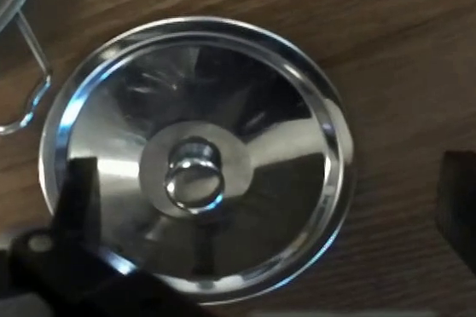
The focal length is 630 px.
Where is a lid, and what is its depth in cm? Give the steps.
Location: (198, 104)
Edges: (59, 94), (345, 212)
Span in pixels = √((345 − 59)² + (212 − 94)²) = 309 px
Actual span ≈ 9.6 cm
Distance = focal length × actual span / span in pixels = 630 × 9.6 / 309 = 19.6 cm
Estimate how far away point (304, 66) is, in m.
0.182
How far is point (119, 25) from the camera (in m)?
0.185
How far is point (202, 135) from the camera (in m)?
0.192
